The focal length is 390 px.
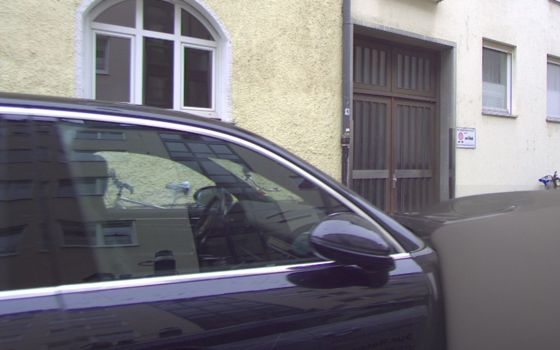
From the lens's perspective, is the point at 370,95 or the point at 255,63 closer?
the point at 255,63

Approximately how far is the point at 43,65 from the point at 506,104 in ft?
28.1

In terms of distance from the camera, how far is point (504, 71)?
27.0ft

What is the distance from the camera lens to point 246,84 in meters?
5.51

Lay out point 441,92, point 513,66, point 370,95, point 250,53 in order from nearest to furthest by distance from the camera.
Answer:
point 250,53
point 370,95
point 441,92
point 513,66

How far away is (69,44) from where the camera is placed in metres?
4.61

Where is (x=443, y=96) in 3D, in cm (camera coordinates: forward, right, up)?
(739, 327, 149)

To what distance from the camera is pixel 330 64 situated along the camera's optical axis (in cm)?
606

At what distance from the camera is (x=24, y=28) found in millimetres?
4448

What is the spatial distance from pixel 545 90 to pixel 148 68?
1023 cm

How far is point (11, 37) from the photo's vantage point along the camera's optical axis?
14.4ft

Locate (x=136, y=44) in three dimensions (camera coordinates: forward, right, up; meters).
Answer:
(5.09, -1.80, 1.60)

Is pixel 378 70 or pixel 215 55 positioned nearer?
pixel 215 55

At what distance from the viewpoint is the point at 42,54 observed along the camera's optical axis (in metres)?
4.49

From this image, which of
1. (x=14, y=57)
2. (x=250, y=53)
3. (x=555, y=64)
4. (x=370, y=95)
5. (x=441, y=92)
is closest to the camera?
(x=14, y=57)

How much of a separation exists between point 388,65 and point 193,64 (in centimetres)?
607

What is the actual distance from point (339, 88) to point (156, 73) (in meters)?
6.33

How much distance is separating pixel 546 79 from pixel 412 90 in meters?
4.41

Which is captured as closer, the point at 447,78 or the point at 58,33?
the point at 58,33

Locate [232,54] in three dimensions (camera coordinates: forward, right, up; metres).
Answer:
(5.42, -0.65, 1.61)

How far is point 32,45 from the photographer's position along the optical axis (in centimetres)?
447

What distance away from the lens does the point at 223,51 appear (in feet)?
17.9

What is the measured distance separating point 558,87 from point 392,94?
5530 mm
